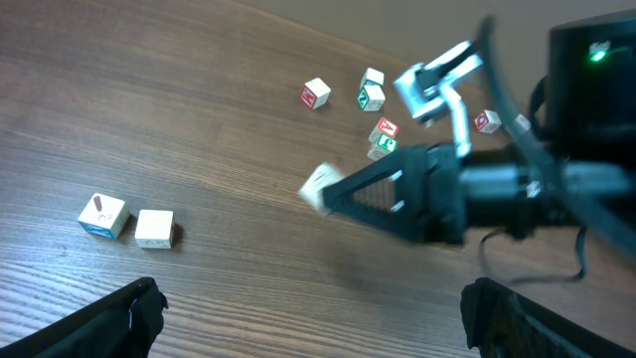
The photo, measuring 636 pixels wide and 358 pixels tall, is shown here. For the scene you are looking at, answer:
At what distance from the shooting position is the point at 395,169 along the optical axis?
211 millimetres

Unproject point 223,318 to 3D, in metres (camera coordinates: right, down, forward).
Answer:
(-0.094, 0.136, 0.315)

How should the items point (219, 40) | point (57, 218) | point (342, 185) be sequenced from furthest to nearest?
point (219, 40), point (57, 218), point (342, 185)

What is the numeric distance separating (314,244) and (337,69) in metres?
0.33

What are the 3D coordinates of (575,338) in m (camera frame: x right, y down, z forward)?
(0.049, 0.030, 0.060)

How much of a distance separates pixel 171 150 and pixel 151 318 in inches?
13.15

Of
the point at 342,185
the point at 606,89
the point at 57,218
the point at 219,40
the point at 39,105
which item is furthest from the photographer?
the point at 219,40

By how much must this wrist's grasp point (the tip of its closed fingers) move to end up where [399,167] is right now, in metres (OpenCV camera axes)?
(0.054, -0.042, 0.114)

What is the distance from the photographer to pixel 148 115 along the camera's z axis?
15.83 inches

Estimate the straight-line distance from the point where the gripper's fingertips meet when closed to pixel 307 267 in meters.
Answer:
0.28

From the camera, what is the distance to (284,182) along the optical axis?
1.358 feet

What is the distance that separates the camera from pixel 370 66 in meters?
0.59

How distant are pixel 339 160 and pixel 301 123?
0.256 ft

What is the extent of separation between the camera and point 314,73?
53.7 centimetres

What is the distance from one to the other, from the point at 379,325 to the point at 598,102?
0.29m

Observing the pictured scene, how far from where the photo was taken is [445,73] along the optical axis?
0.705ft

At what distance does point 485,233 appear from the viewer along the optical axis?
1.559 feet

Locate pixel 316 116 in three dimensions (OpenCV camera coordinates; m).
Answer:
(-0.003, -0.095, 0.489)

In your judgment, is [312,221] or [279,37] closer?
[312,221]

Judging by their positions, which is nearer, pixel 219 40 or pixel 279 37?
pixel 219 40

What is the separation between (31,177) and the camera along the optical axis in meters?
0.33

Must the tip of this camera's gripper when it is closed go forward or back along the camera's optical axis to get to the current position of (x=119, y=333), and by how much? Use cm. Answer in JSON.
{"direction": "back", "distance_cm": 1.9}

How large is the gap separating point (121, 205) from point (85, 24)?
30.7cm

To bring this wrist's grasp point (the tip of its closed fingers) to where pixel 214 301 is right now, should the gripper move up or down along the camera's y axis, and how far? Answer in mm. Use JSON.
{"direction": "down", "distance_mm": 88}

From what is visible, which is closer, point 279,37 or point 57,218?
point 57,218

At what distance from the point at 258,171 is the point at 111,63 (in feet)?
0.81

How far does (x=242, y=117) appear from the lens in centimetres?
44.6
